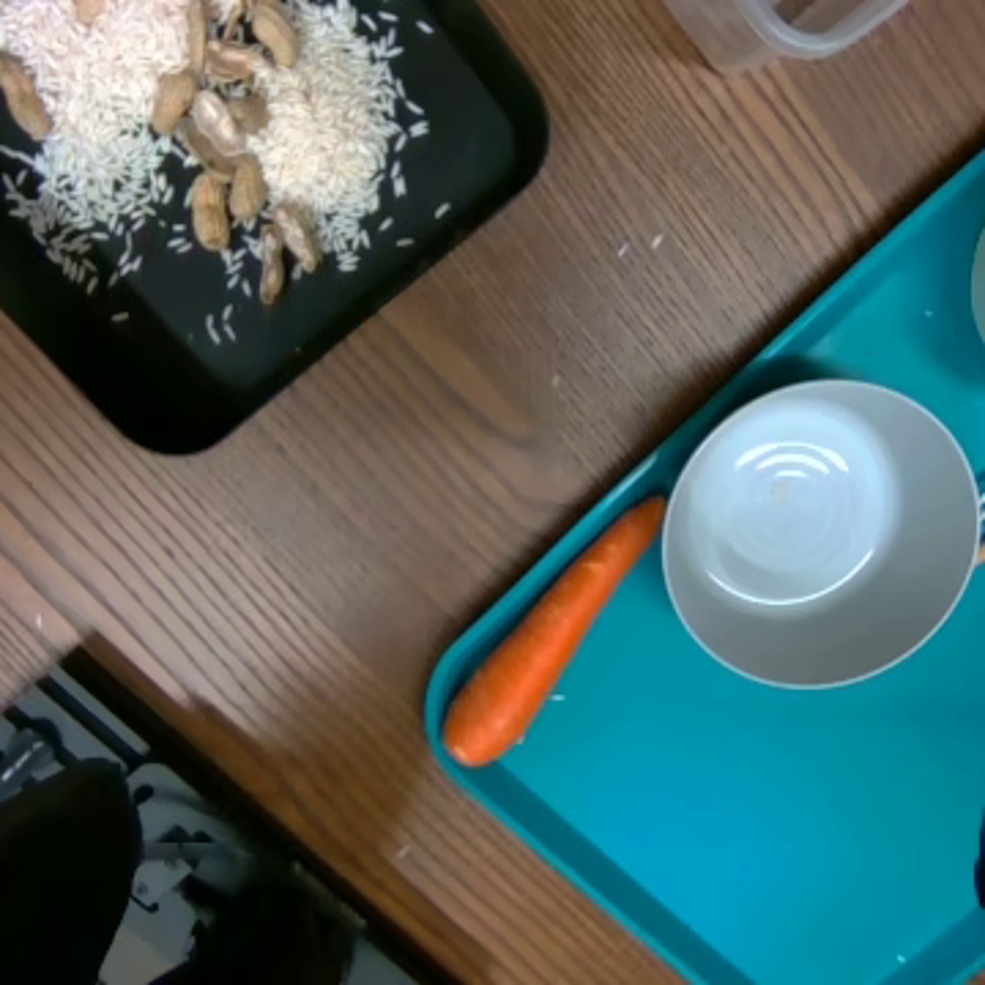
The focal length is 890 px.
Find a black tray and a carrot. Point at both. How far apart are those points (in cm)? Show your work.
Black tray: at (179, 384), depth: about 34.3 cm
Carrot: at (493, 710), depth: about 36.0 cm
Offset across the image: about 17.7 cm
Depth offset = 36.0 - 34.3 = 1.7 cm
Distance = sqrt(offset across the image^2 + depth offset^2) = sqrt(17.7^2 + 1.7^2) = 17.8 cm
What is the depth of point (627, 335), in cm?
35.1
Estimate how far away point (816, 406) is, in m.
0.354
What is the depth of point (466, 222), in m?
0.332
